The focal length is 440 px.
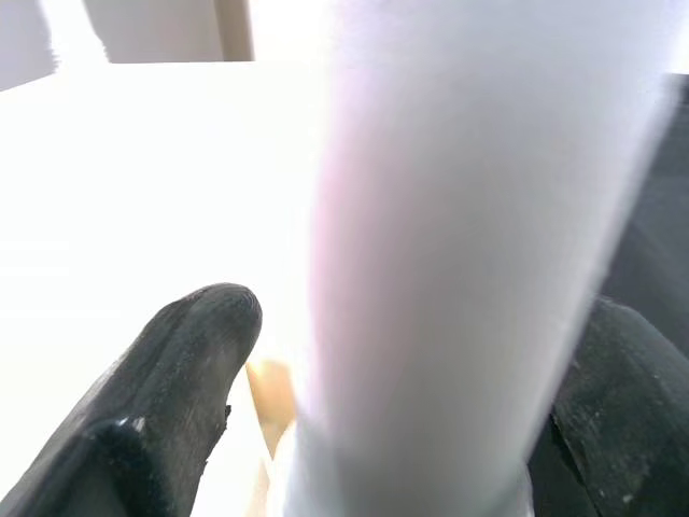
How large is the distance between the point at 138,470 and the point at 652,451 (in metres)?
0.069

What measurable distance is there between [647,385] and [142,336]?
0.077 metres

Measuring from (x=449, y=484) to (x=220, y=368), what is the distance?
43mm

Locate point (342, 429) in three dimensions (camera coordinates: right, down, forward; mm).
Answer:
(0, 29, 71)

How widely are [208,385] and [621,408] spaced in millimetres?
65

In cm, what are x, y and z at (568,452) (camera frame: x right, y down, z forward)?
(3.7, 3.3, 7.1)

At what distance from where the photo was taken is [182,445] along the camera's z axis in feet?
0.213

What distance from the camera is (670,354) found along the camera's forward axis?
6.3 cm

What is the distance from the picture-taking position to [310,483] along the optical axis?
0.068 meters

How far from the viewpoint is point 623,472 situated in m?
0.063

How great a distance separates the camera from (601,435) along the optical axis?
0.224ft

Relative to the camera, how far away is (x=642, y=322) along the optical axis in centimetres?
6.9

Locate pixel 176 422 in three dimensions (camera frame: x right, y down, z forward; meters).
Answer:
(-0.025, 0.025, 0.063)

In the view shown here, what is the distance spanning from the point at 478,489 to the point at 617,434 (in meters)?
0.023

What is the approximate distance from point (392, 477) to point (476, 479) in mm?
12

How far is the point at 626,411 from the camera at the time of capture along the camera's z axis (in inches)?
2.52

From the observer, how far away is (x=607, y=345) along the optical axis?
6.9cm

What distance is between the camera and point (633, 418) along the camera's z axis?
0.063 meters
